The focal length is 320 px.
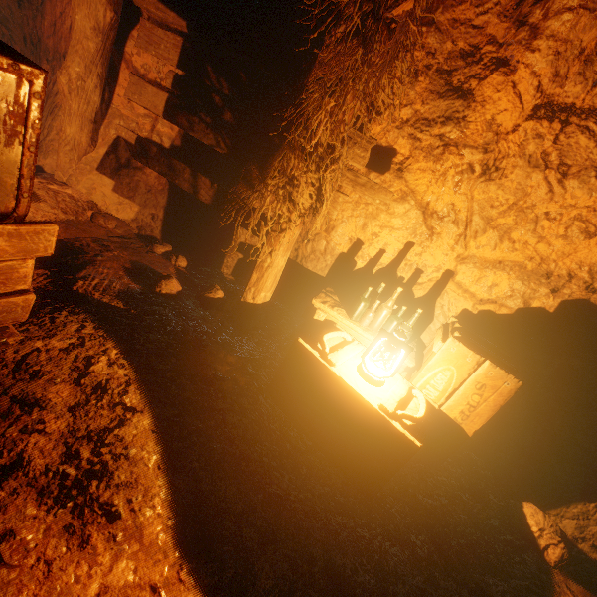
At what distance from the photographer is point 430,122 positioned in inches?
105

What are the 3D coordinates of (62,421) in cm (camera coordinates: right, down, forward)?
(-123, 64, 166)

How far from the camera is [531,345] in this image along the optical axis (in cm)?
294

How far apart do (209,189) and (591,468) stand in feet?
14.2

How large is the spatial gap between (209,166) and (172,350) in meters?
2.31

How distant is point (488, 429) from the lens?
122 inches

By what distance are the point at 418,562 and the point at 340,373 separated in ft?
4.21

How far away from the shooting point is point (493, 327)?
3.07 meters

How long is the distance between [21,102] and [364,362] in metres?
2.33

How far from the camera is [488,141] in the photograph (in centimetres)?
249

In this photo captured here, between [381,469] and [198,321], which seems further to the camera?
[198,321]

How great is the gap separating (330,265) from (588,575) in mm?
3339

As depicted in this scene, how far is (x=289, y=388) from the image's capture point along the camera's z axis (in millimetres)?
2421

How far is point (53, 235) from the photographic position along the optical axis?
168 cm

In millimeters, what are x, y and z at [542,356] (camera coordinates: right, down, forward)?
(2255, 533, 2897)

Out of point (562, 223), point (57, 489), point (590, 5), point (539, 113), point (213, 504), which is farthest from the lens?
point (562, 223)

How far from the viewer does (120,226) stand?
145 inches

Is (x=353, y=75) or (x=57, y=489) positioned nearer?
(x=57, y=489)

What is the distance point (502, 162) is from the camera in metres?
2.60

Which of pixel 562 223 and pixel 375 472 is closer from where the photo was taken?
pixel 375 472

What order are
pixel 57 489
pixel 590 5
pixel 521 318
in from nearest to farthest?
1. pixel 57 489
2. pixel 590 5
3. pixel 521 318

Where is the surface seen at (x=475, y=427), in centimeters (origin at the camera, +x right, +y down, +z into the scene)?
(140, 102, 248)

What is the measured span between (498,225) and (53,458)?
3539mm
